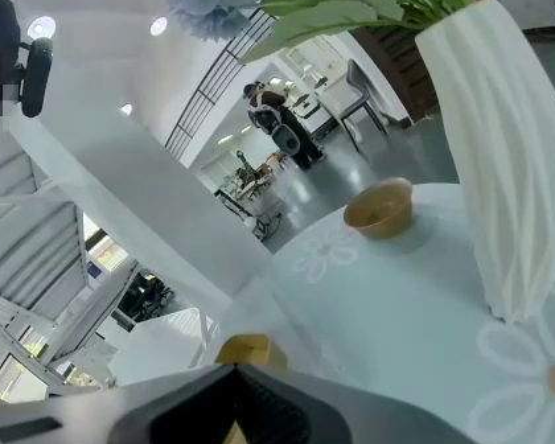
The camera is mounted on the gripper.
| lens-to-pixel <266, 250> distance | 67.6 cm. |
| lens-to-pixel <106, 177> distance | 37.5 cm. |
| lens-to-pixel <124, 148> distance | 44.4 cm. |
